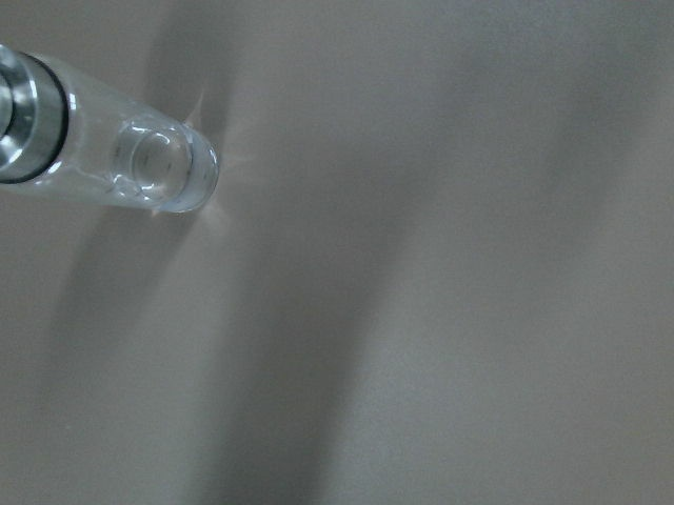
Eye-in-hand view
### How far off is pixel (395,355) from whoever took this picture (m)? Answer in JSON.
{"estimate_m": 0.332}

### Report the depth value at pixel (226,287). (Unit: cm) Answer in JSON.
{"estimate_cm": 34.4}

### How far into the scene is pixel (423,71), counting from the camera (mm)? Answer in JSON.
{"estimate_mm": 320}

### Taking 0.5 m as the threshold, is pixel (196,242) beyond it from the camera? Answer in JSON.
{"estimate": false}

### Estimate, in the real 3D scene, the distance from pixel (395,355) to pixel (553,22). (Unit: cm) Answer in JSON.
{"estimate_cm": 23.9}

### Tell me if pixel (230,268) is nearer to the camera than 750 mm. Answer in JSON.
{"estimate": true}

